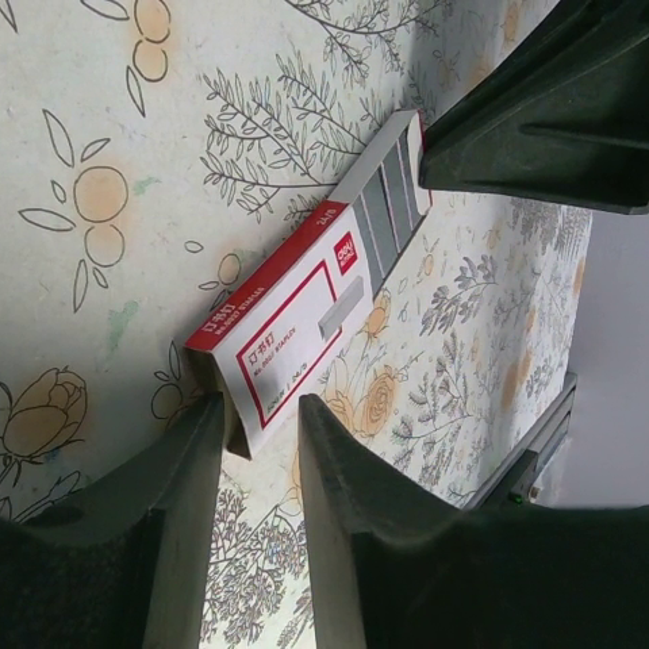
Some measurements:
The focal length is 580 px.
| depth to the white-and-red box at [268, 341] (meters) | 0.146 |
| the white-and-red box lateral position vs fingertips (meters; use signs: + is left) | -0.002 |
